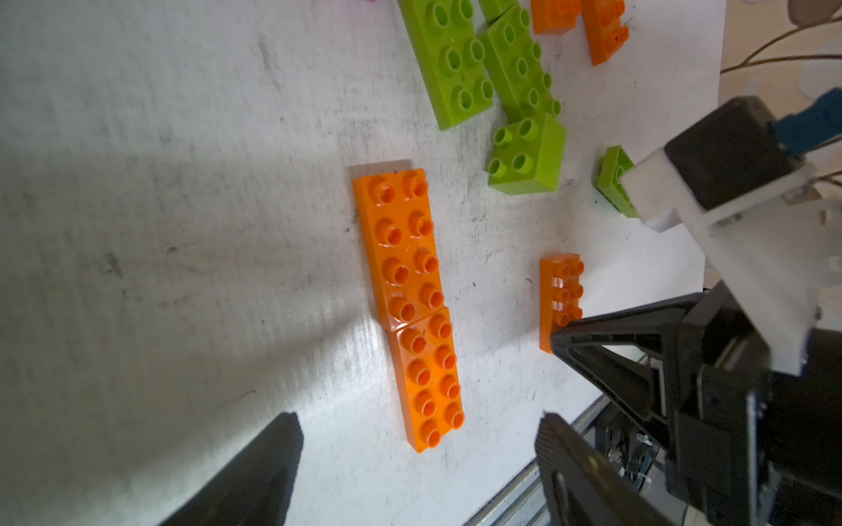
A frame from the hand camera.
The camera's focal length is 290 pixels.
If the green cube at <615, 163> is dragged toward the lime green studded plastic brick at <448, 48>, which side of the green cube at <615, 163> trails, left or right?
right
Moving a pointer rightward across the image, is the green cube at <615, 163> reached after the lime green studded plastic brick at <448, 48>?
yes
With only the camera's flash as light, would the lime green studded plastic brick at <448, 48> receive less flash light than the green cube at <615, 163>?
no
